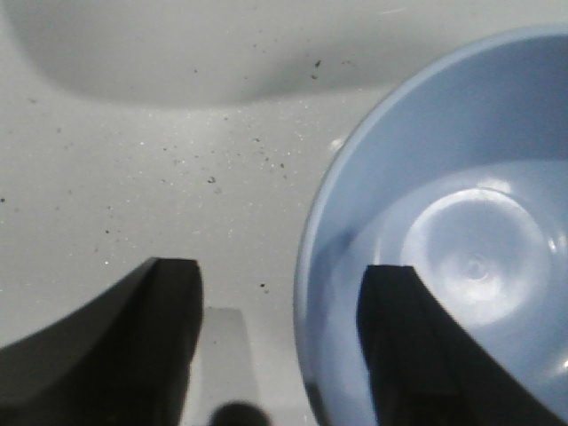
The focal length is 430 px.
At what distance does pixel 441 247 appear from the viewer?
0.520ft

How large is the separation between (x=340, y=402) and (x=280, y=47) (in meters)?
0.12

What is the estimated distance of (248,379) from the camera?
6.17 inches

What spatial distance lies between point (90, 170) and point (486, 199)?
0.14m

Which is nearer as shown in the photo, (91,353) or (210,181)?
(91,353)

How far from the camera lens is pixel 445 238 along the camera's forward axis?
0.16 metres

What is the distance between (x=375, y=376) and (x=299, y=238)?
71mm

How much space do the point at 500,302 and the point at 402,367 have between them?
3.88 inches

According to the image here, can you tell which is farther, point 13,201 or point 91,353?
point 13,201

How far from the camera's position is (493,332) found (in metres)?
0.16

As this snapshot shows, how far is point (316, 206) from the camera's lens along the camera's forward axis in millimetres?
106

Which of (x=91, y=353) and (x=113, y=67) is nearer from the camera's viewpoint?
(x=91, y=353)

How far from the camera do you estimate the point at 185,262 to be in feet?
0.36

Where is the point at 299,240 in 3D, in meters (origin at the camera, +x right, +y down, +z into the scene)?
(0.005, 0.017, 0.158)

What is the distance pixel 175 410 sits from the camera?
8.3cm

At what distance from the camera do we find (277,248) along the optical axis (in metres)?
0.16

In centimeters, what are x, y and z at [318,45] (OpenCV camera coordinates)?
(1.2, -5.4, 16.0)

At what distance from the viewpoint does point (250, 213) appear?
158 millimetres

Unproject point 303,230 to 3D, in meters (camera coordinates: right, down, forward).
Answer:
(0.007, 0.014, 0.158)

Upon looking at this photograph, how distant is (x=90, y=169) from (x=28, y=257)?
0.04 meters

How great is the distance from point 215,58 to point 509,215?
12.2 cm
